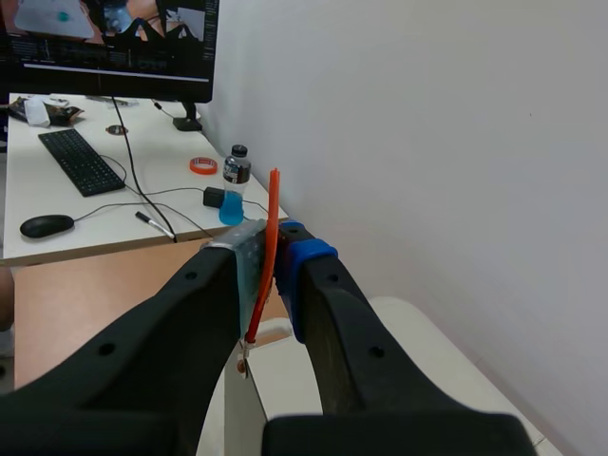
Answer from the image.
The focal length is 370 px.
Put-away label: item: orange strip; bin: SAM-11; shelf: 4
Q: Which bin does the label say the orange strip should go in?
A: The orange strip should go in bin SAM-11.
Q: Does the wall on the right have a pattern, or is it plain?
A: Plain and light-coloured
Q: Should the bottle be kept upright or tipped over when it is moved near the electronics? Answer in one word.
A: Upright
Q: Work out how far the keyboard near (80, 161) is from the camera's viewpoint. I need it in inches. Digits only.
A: 43.0
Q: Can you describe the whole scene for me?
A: A gripper with dark fingers holds a thin orange-red strip in the foreground. Behind it is a white desk with a monitor, a keyboard, a mouse, a bottle and some cables. A pale wall fills the right side.
